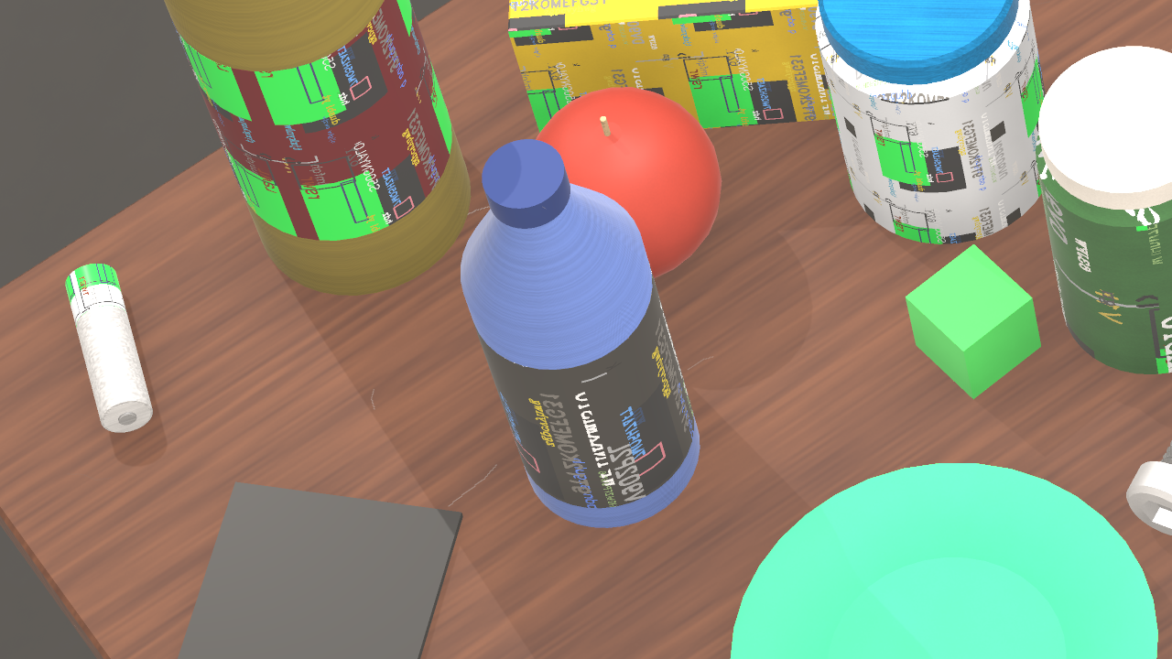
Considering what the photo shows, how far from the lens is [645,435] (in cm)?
195.4

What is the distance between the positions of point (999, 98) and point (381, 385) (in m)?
0.27

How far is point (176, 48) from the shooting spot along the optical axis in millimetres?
2560

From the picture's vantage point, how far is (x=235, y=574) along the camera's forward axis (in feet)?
6.60

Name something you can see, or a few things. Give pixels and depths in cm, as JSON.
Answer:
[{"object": "battery", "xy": [109, 348], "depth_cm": 205.7}, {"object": "cube", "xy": [973, 321], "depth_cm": 197.8}]

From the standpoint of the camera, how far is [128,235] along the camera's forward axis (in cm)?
211.1

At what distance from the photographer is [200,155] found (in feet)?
8.62

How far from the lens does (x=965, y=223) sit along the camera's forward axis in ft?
6.63

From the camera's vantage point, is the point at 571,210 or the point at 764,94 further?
the point at 764,94

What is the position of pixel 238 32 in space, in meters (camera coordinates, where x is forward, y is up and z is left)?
(1.929, 0.110, 0.129)

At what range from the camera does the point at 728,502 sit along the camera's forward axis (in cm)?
199.4

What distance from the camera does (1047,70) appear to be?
6.814ft

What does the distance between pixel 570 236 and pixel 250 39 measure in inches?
6.03

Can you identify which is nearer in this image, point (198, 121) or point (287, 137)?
point (287, 137)

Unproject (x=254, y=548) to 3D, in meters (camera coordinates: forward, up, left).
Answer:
(2.016, -0.085, 0.129)

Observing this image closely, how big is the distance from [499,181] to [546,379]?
0.295ft

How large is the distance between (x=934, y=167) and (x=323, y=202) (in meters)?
0.24

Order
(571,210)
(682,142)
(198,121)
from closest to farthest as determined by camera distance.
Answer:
1. (571,210)
2. (682,142)
3. (198,121)
